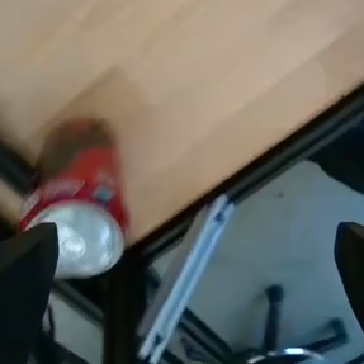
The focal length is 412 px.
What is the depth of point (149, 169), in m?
0.366
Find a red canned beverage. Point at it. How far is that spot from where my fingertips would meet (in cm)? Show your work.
Where the fingertips would meet: pixel (193, 240), depth ≈ 11.0 cm
Red canned beverage: pixel (76, 201), depth ≈ 23.1 cm
Forward = object depth − fingertip depth = 23.1 − 11.0 = 12.1 cm
Right of the fingertips ≈ -5.4 cm
Down from the fingertips ≈ 0.0 cm
Total distance = √(forward² + right² + down²) = √(12.1² + (-5.4)² + 0.0²) = 13.3 cm
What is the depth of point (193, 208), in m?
0.385
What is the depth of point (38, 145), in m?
0.344
